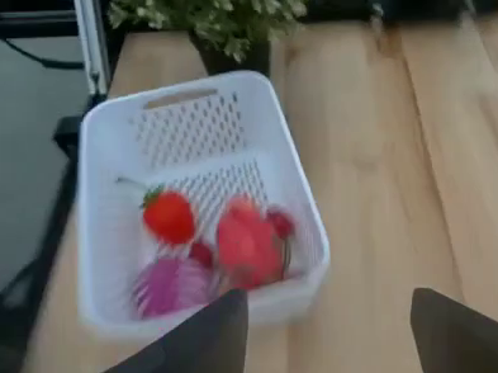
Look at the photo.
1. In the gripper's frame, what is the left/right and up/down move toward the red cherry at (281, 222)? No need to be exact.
Left by 2 centimeters, down by 5 centimeters.
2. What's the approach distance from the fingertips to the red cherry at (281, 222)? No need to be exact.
21 centimeters.
